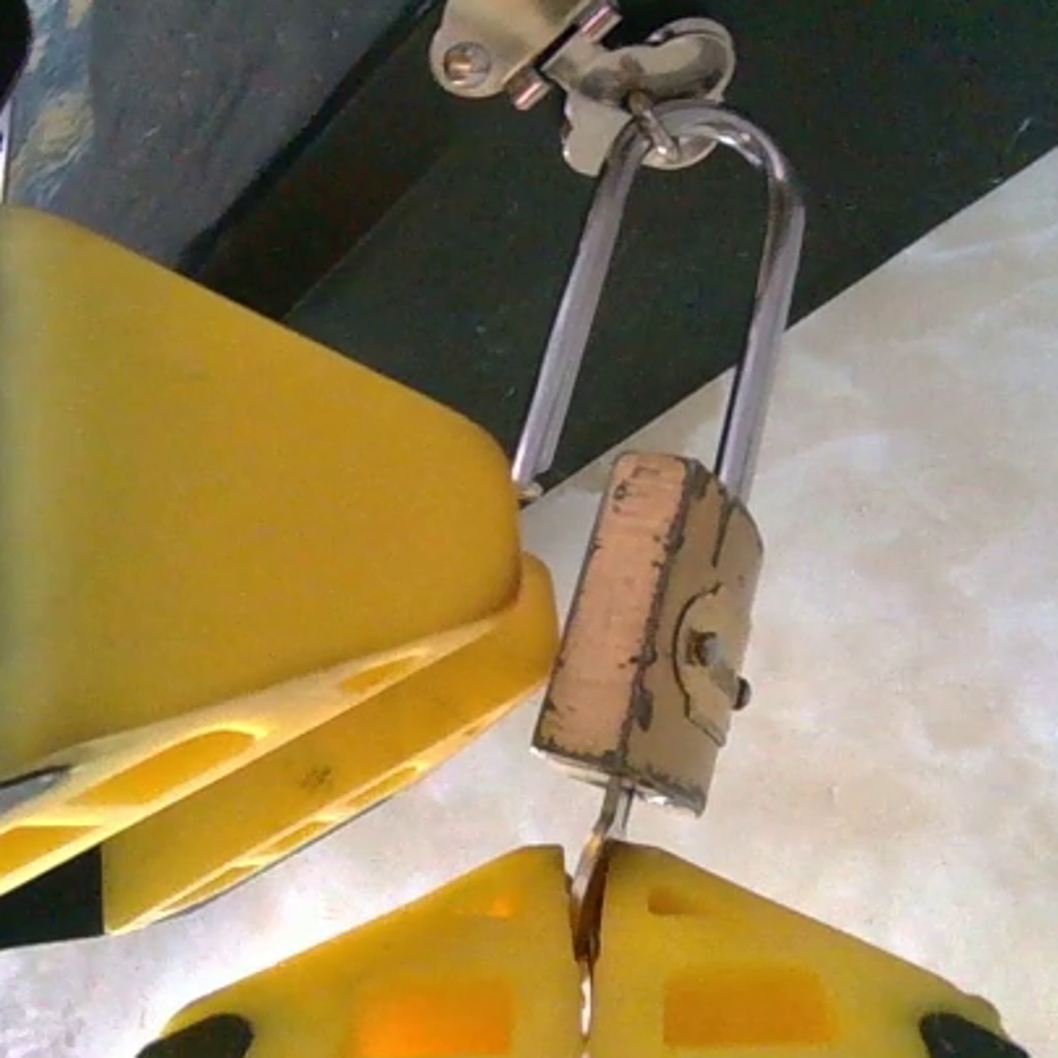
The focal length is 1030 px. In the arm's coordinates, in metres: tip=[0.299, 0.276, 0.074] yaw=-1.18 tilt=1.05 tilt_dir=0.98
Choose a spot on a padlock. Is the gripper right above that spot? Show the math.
Padlock: at (649, 688)
Where the gripper would land: (577, 906)
Error right in the picture: about 0.015 m
Error up in the picture: about 0.016 m
Picture right, in the arm's axes = (cos(yaw), sin(yaw)) = (cos(-1.18), sin(-1.18)) = (0.381, -0.925)
Picture up, in the arm's axes = (-sin(yaw), cos(yaw)) = (0.925, 0.381)
Move = error right * picture right + error up * picture up = 0.015 * (0.381, -0.925) + 0.016 * (0.925, 0.381) = (0.021, -0.008) m
New position = tip + move = (0.299, 0.276) + (0.021, -0.008) = (0.320, 0.268) m
Length of the move = sqrt(0.021^2 + (-0.008)^2) = 0.022 m
Lined up (within 0.02 m)? 0.022 >= 0.02, so no
